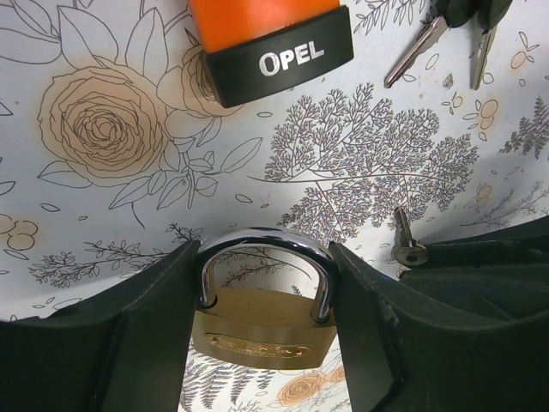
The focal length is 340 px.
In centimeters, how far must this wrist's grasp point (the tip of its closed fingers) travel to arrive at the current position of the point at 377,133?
7.3

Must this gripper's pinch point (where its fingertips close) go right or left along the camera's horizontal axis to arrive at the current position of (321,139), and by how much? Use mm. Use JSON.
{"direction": "right", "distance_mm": 24}

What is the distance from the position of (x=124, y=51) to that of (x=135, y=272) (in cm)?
8.9

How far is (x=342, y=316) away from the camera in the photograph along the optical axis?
0.115 meters

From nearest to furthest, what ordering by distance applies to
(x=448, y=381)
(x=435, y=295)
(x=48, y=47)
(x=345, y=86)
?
1. (x=448, y=381)
2. (x=48, y=47)
3. (x=345, y=86)
4. (x=435, y=295)

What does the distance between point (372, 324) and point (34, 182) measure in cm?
11.5

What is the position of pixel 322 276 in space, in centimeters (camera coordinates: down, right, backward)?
(2.4, 2.0, -12.0)

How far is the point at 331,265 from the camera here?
0.117 metres

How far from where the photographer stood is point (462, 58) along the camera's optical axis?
0.148 metres

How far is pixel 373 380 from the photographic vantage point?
0.267ft

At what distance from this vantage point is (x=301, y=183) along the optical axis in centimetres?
15.3

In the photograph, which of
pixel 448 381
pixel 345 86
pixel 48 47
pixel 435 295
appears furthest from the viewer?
pixel 435 295

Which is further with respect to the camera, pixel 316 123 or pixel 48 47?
pixel 316 123

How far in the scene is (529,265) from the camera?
6.57 inches

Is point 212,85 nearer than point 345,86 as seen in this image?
Yes

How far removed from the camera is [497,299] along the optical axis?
0.157 m

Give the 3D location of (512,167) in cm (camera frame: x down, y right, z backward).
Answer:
(-2.5, 15.1, -20.5)

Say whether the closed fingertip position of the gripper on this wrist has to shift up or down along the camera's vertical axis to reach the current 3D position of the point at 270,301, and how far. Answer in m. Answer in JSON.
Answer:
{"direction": "down", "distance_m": 0.022}

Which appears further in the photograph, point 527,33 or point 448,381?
point 527,33

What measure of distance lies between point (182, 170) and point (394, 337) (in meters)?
0.093

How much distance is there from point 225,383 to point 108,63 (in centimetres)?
19.7

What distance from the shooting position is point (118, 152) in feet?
0.382

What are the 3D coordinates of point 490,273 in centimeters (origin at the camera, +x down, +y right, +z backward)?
(3.3, 11.4, -17.0)

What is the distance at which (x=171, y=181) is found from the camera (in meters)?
0.130

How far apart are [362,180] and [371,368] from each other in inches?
3.97

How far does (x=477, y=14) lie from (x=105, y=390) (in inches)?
6.74

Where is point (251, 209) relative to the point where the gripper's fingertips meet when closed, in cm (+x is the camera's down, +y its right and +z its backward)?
(-1.8, -0.6, -0.1)
